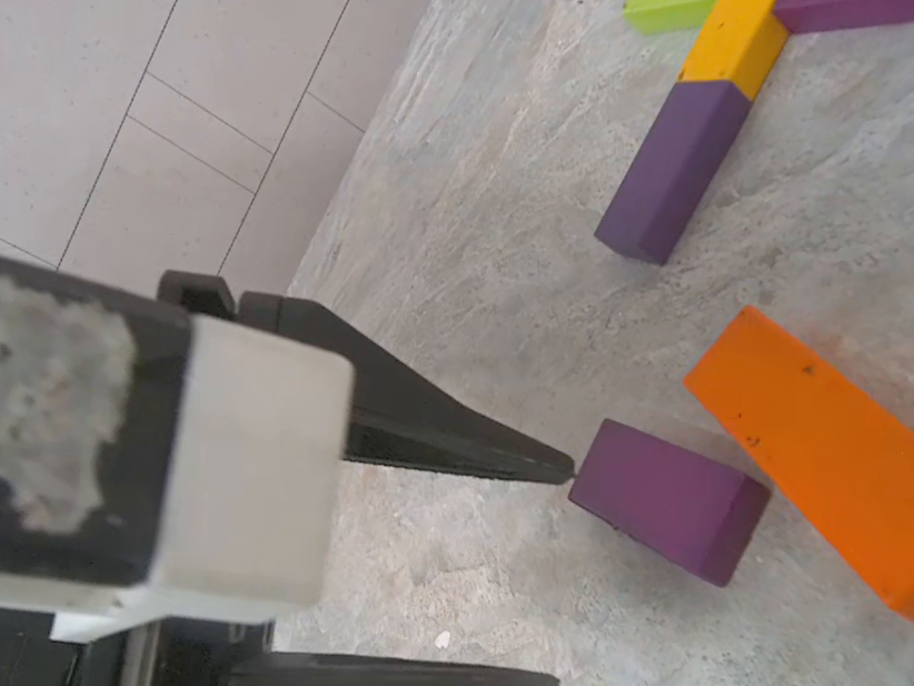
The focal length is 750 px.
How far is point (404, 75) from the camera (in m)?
0.620
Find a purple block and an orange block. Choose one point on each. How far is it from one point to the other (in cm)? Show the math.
Purple block: at (668, 496), depth ≈ 22.2 cm
Orange block: at (913, 524), depth ≈ 16.3 cm
Gap across the image ≈ 3.4 cm
Depth gap = 22.2 − 16.3 = 5.9 cm
Distance = √(gap across the image² + depth gap²) = √(3.4² + 5.9²) = 6.8 cm
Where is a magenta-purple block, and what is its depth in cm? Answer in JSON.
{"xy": [697, 125], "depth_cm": 27.0}
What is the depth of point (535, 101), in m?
0.411
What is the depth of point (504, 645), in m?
0.278
